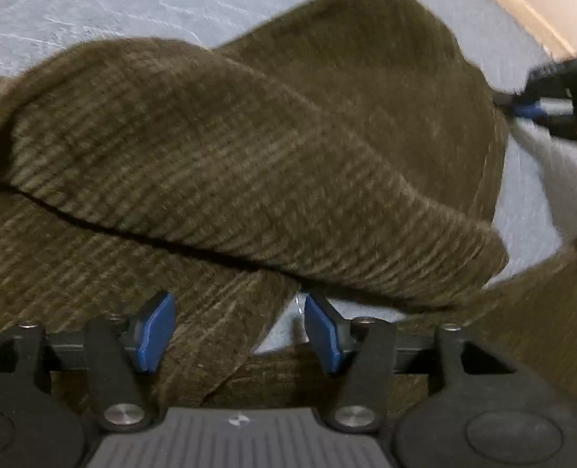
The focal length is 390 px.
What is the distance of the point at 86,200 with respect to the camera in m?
0.160

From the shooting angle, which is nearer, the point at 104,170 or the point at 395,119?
the point at 104,170

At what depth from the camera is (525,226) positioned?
0.308m

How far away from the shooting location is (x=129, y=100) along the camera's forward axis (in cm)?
15.1

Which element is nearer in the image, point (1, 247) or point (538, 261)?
point (1, 247)

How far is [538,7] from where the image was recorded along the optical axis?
3.129ft

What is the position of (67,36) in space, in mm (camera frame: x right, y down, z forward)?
(-175, -158, 249)

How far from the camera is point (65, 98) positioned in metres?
0.144

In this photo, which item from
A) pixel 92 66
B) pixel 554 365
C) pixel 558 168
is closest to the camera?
pixel 92 66

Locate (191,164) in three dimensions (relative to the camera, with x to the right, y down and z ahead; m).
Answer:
(-0.042, -0.030, 0.166)

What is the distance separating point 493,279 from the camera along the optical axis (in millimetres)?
254

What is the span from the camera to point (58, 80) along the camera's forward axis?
142 millimetres

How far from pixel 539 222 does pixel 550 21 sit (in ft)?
3.685

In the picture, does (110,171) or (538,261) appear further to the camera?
(538,261)

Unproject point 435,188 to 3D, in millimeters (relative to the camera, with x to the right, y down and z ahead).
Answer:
(102, -30, 255)

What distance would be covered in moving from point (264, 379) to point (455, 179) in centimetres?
20.0

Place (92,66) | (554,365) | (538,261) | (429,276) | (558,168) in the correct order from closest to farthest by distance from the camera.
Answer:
(92,66) < (429,276) < (554,365) < (538,261) < (558,168)

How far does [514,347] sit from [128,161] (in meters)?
0.252

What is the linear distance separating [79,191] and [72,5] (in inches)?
9.44

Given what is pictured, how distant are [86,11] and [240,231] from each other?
26.7cm

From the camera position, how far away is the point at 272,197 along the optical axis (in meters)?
0.172

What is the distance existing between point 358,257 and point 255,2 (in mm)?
305

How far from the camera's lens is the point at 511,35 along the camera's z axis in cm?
62.9
